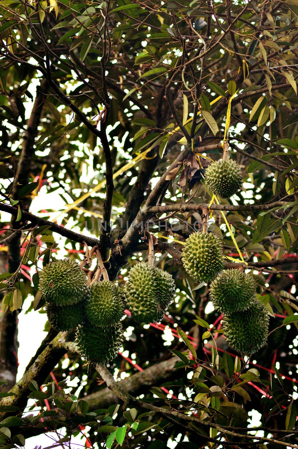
> Looking at this photo, what's the depth of the durian stem at pixel <150, 249>?
1. 12.7 ft 2. 7.5 ft
2
> please estimate depth for the thick branch at pixel <213, 208>
1. 4.4 ft 2. 6.9 ft 3. 10.8 ft
2
> How far back from the lens is the spiky green fruit at pixel <148, 293>?
1. 2.6 ft 2. 11.2 ft 3. 4.2 ft 4. 6.9 ft
4
> what is distance of the spot at <244, 338> to the camera
1. 15.5 ft 2. 1.6 ft 3. 3.4 ft 4. 7.2 ft
4
> For the log: distance between the green leaf at pixel <265, 228> and the spiky green fruit at pixel <148, 293>?
1. 1.1 ft 2. 3.9 ft 3. 1.7 ft 4. 2.6 ft
3
> How far would I have to move to get from the durian stem at pixel <150, 249> to the thick branch at pixel <213, 208> in a straight line?
1. 2.1 ft 2. 4.1 ft 3. 8.0 ft 4. 1.1 ft
4
> I want to know how far the spot at <95, 356> is from the camera.
1. 1.0 ft 2. 3.7 ft 3. 7.0 ft 4. 1.9 ft
3
> What depth would a depth sensor at the camera report for the spot at <164, 280>?
1. 10.4 ft 2. 7.1 ft
2
